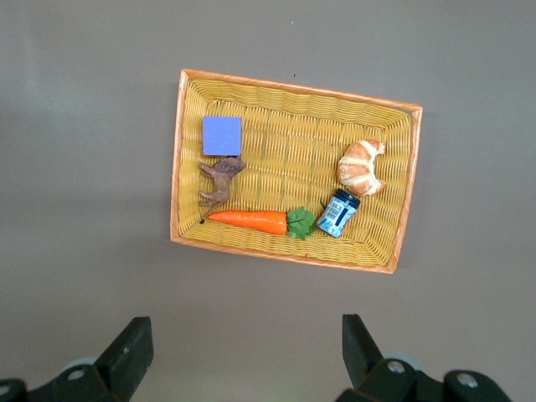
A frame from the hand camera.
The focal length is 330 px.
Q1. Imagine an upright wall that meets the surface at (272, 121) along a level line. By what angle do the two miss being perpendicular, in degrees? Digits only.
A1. 3

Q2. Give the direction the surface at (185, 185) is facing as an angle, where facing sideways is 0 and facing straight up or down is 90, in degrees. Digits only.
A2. 23

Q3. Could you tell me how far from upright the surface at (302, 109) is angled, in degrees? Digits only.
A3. 25

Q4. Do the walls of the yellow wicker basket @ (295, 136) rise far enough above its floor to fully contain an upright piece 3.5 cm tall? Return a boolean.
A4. true

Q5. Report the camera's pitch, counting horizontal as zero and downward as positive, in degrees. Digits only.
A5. 82

